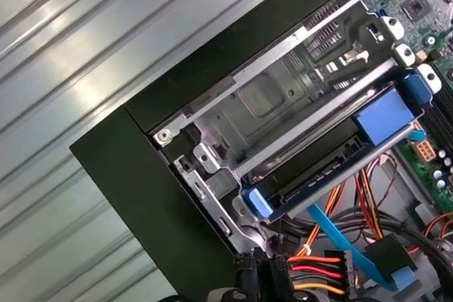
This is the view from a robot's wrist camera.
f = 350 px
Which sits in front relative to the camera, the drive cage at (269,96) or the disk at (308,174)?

The disk

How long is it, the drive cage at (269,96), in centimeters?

14.0 cm

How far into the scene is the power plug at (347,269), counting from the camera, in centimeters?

18.7 cm

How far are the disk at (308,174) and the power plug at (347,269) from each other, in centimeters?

5.5 cm

